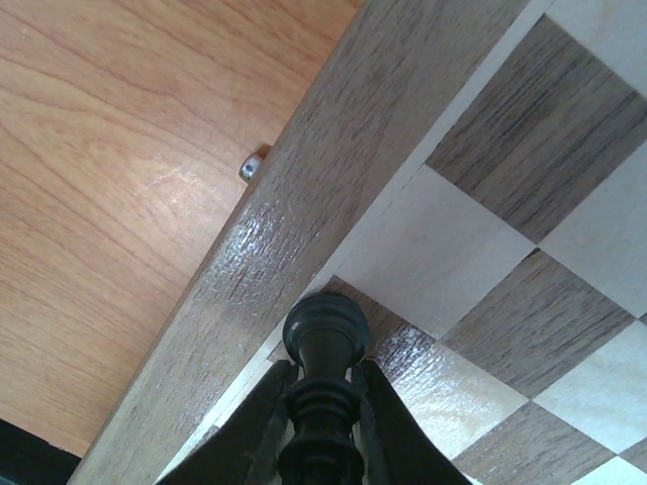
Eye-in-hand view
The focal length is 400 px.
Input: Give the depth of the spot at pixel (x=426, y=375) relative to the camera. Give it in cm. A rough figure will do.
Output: Maybe 10 centimeters.
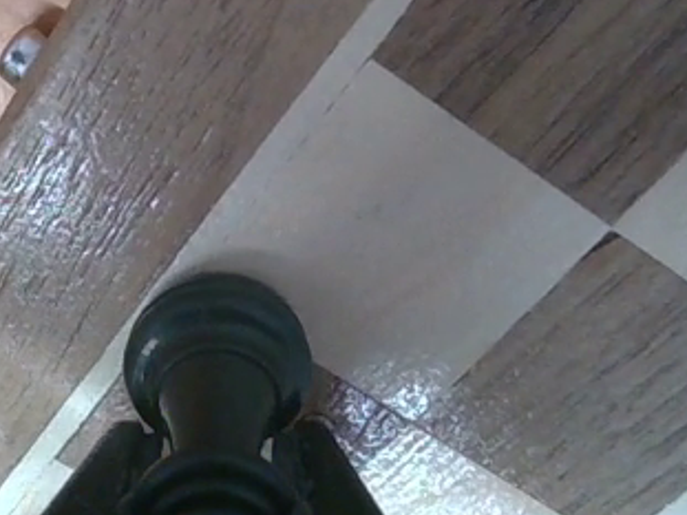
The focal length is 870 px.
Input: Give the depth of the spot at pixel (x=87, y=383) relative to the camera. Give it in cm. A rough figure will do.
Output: Maybe 10 centimeters.
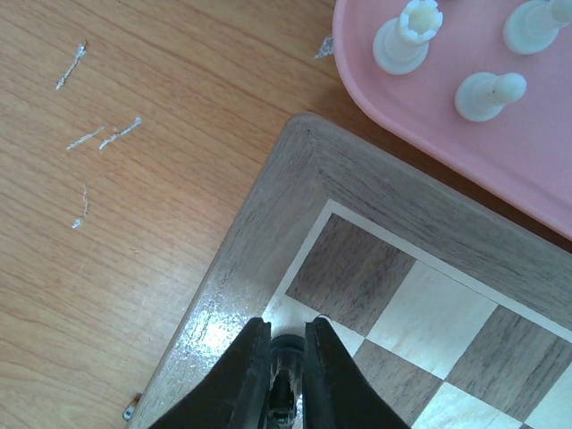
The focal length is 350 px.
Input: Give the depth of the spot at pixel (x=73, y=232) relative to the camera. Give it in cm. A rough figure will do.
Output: Maybe 14 centimeters.
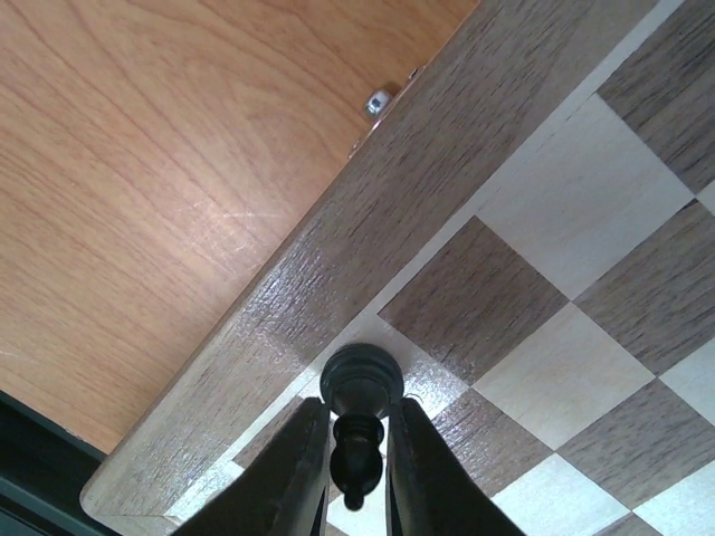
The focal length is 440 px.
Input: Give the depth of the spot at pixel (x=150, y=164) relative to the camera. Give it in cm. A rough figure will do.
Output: Maybe 11 centimeters.
